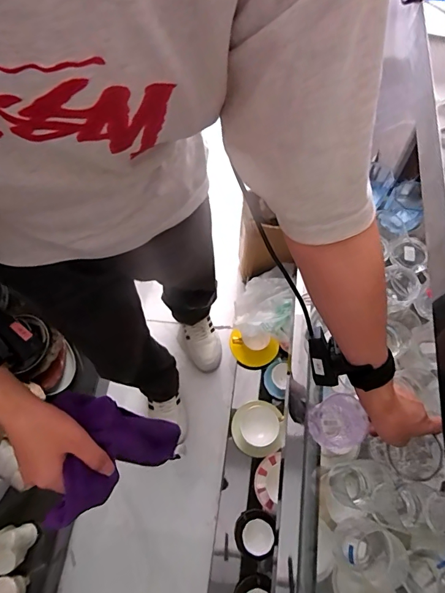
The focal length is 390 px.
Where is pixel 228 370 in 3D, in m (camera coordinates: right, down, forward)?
(0.020, 0.250, 1.331)

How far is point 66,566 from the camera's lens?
3.330ft

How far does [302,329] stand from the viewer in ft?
2.27

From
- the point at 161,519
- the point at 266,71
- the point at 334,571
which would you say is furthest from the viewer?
the point at 161,519

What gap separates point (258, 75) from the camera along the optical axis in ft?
0.76

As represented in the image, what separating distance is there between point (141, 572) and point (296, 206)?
113.5 centimetres

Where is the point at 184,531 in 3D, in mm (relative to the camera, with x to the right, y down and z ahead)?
(-110, 685, 1148)

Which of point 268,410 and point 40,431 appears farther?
point 268,410

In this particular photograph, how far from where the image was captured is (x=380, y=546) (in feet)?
1.79

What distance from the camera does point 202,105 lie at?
0.28 meters

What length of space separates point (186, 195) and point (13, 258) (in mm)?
243

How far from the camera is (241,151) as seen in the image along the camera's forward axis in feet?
0.97

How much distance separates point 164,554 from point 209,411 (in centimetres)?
40.7

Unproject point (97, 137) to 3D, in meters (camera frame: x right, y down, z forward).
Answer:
(-0.087, -0.110, 0.274)

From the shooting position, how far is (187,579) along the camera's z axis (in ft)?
3.50

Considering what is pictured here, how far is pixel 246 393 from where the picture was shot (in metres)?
1.14

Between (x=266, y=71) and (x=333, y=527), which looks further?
(x=333, y=527)

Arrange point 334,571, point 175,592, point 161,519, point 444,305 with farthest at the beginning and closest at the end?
point 161,519 > point 175,592 > point 334,571 > point 444,305

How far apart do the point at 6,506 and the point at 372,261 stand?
1088 mm

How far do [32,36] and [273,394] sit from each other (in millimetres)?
1005

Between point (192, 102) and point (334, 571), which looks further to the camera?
point (334, 571)

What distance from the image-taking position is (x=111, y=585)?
40.18 inches

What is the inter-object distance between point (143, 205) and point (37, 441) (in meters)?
0.29
